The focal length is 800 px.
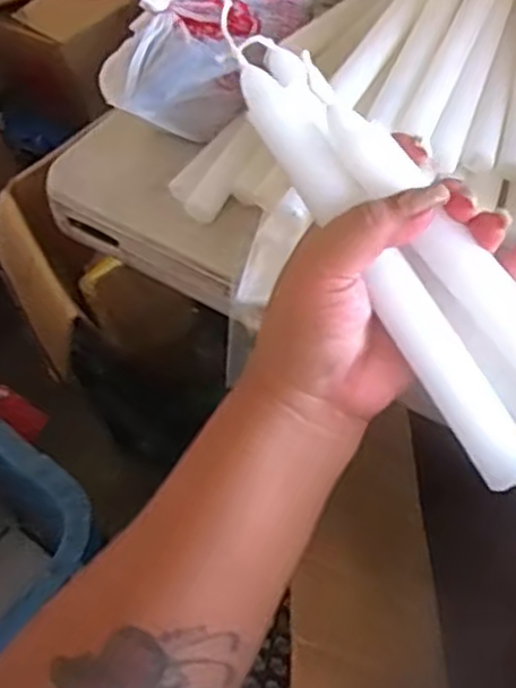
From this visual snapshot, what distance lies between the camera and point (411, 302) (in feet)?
1.054

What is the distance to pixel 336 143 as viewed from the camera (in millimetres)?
313

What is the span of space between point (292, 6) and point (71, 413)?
0.735 metres

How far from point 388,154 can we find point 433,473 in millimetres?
431

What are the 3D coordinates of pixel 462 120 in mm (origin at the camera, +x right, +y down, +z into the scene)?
(135, -148, 504)

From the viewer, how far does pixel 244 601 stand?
351 mm

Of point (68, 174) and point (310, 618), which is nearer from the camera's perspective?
point (310, 618)

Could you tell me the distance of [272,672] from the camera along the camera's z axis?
1.780 feet

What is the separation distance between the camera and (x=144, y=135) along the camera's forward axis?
0.664 metres

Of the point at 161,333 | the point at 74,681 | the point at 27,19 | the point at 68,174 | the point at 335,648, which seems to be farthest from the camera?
the point at 27,19

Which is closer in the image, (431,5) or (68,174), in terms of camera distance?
(431,5)

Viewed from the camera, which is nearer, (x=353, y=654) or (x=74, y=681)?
(x=74, y=681)

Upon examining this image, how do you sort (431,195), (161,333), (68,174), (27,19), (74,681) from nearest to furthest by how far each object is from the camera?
(431,195) < (74,681) < (68,174) < (161,333) < (27,19)

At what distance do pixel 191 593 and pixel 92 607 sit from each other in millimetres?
44

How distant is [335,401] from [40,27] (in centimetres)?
142.3

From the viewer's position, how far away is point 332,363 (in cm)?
31.9

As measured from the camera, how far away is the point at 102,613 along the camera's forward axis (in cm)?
35.2

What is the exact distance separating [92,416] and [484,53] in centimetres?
83.0

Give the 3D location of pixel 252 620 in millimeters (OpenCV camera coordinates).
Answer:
(0, 111, 358)

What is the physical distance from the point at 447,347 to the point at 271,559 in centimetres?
11.4

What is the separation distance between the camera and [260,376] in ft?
1.106

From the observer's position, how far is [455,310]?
32.2cm

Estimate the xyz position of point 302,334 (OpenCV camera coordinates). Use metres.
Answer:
(0.018, -0.005, 0.317)
